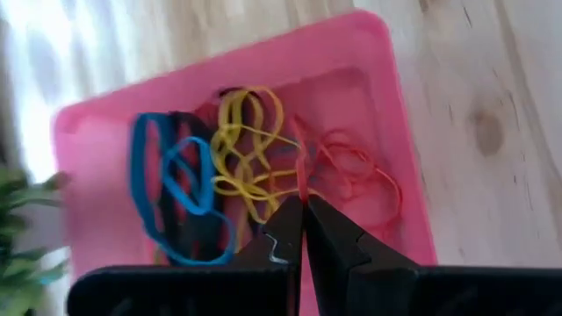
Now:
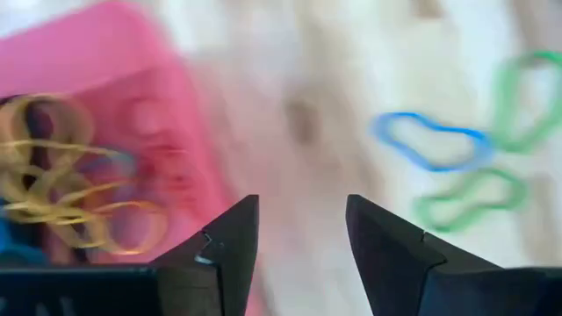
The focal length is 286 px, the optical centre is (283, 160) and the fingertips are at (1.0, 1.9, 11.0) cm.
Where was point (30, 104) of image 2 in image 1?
[246, 94]
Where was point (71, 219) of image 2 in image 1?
[257, 196]
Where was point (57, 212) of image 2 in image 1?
[248, 189]
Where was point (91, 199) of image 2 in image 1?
[272, 182]
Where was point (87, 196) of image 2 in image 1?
[269, 179]
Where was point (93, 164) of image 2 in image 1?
[278, 152]
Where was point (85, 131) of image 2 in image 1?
[278, 119]
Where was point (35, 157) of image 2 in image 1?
[237, 142]
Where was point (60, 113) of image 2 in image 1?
[262, 104]
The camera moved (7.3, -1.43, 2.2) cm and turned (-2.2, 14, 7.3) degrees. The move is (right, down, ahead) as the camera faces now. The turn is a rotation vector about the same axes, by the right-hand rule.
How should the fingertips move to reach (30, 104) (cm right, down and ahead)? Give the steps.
Match in image 1: (246, 94)
Lens distortion: small
With the camera's turn undone = (246, 94) rotated by (2.2, -14, -7.3) degrees = (161, 88)
Shift in x = 161 - 30 = 131 px
Pixels from centre = 161 - 283 = -122 px
Depth = (focal length × move right - pixels from centre × move ahead) / shift = (286 × 7.3 - (-122) × 2.2) / 131 = (2087.8 - (-268.4)) / 131 = 2356.2 / 131 = 18.0 cm
Right of the camera ≈ -16.2 cm
Down from the camera ≈ -3.6 cm
From the fingertips = (right, down, depth) - fingertips = (-16.2, -3.6, 18.0) - (1.0, 1.9, 11.0) = (-17.2, -5.5, 7.0) cm
Between the fingers? no
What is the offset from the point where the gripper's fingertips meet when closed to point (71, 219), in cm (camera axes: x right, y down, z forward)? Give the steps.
Match in image 1: (257, 196)
Lens distortion: small
With the camera's turn undone = (257, 196) rotated by (2.2, -14, -7.3) degrees = (188, 194)
Shift in x = 188 - 71 = 117 px
Pixels from centre = 188 - 283 = -95 px
Depth = (focal length × move right - pixels from centre × move ahead) / shift = (286 × 7.3 - (-95) × 2.2) / 117 = (2087.8 - (-209)) / 117 = 2296.8 / 117 = 19.6 cm
Right of the camera ≈ -14.7 cm
Down from the camera ≈ 4.1 cm
From the fingertips = (right, down, depth) - fingertips = (-14.7, 4.1, 19.6) - (1.0, 1.9, 11.0) = (-15.7, 2.2, 8.6) cm
Between the fingers? no
